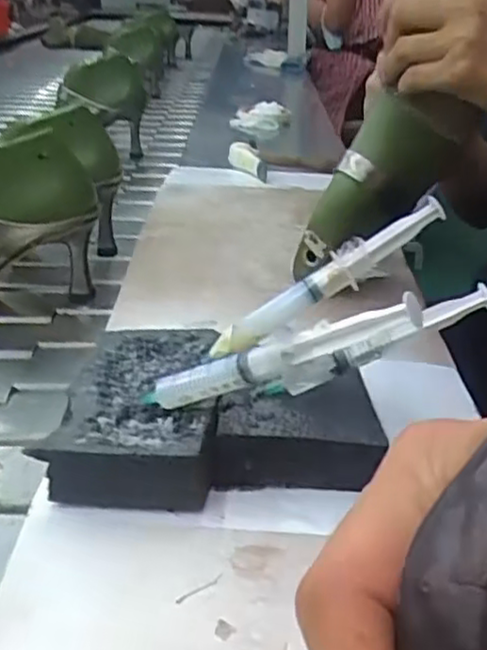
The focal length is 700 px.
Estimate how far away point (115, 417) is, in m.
0.367
